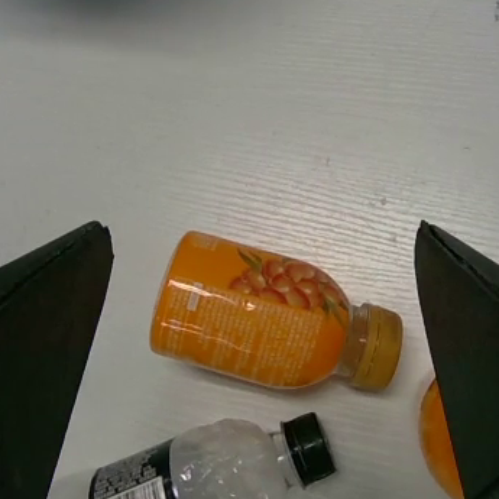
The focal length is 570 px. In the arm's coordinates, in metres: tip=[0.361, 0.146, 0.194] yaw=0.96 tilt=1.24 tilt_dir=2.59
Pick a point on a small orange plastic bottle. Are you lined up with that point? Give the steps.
Small orange plastic bottle: pixel (261, 317)
Going straight down, the gripper lands at: (318, 299)
Gap right in the picture ~ -0.024 m
Gap up in the picture ~ -0.009 m
Picture right, in the arm's axes = (cos(yaw), sin(yaw)) = (cos(0.96), sin(0.96)) = (0.574, 0.819)
Picture up, in the arm's axes = (-sin(yaw), cos(yaw)) = (-0.819, 0.574)
Move = gap right * picture right + gap up * picture up = -0.024 * (0.574, 0.819) + (-0.009) * (-0.819, 0.574) = (-0.006, -0.025) m
New position = tip + move = (0.361, 0.146) + (-0.006, -0.025) = (0.355, 0.121) m
Length of the move = sqrt((-0.006)**2 + (-0.025)**2) = 0.026 m
Lined up (within 0.02 m)? 0.026 >= 0.02, so no
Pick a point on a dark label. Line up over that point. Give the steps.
Dark label: pixel (132, 485)
Going straight down, the gripper lands at: (318, 299)
Gap right in the picture ~ -0.087 m
Gap up in the picture ~ -0.081 m
Picture right, in the arm's axes = (cos(yaw), sin(yaw)) = (cos(0.96), sin(0.96)) = (0.574, 0.819)
Picture up, in the arm's axes = (-sin(yaw), cos(yaw)) = (-0.819, 0.574)
Move = gap right * picture right + gap up * picture up = -0.087 * (0.574, 0.819) + (-0.081) * (-0.819, 0.574) = (0.016, -0.118) m
New position = tip + move = (0.361, 0.146) + (0.016, -0.118) = (0.377, 0.028) m
Length of the move = sqrt(0.016**2 + (-0.118)**2) = 0.119 m
Lined up before the move (within 0.02 m)? 0.119 >= 0.02, so no
